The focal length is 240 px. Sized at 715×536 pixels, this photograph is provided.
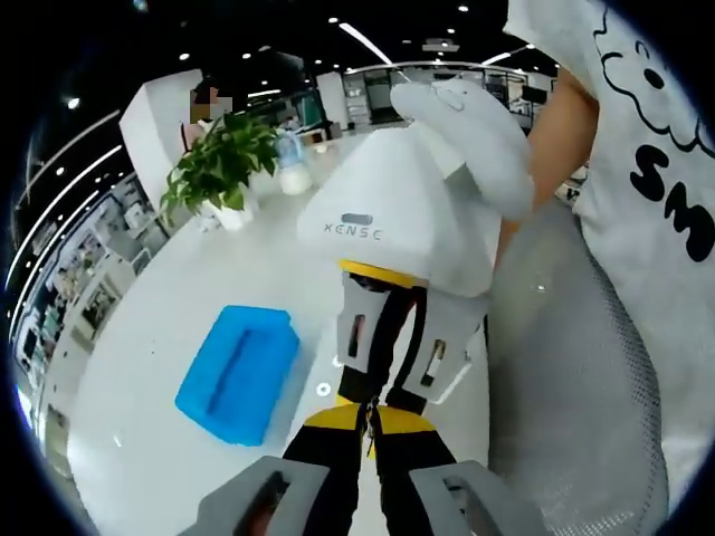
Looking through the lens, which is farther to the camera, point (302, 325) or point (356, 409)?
point (302, 325)

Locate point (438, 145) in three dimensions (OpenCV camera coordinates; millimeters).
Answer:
(21, -46, 63)

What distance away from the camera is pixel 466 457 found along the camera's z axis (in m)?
0.170

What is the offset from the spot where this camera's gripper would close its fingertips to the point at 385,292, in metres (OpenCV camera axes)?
(0.004, -0.058, 0.015)

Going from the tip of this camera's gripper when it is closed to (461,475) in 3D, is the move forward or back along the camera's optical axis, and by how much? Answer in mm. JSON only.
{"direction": "back", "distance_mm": 68}

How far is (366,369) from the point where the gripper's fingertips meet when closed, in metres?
0.025

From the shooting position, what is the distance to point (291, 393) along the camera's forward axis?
9.83 inches

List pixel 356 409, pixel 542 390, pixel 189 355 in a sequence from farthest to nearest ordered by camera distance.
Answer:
pixel 189 355 > pixel 542 390 > pixel 356 409

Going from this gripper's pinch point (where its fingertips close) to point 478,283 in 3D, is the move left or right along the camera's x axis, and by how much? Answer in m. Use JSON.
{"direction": "right", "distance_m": 0.037}

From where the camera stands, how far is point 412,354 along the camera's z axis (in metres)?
0.123

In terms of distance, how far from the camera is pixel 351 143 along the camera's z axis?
45.62 inches

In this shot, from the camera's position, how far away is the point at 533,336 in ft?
0.803

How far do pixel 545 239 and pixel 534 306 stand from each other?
189mm

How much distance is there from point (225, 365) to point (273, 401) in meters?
0.105

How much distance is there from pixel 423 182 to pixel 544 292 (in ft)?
1.088

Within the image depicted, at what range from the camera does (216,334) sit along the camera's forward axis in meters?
0.271

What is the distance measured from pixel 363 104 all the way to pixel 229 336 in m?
5.924

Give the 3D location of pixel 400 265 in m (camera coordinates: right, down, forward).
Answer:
(0.008, -0.007, 0.067)

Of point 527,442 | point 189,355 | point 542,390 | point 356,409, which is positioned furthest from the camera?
point 189,355

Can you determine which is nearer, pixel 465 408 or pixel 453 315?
pixel 453 315

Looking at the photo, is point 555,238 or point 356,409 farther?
point 555,238

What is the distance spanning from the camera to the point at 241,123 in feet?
1.453

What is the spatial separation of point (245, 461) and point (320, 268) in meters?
0.321

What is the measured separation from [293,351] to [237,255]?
1.151ft

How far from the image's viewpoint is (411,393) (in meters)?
0.126

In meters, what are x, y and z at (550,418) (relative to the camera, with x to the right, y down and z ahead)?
(0.192, 0.138, 0.172)

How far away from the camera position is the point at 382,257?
0.218 feet
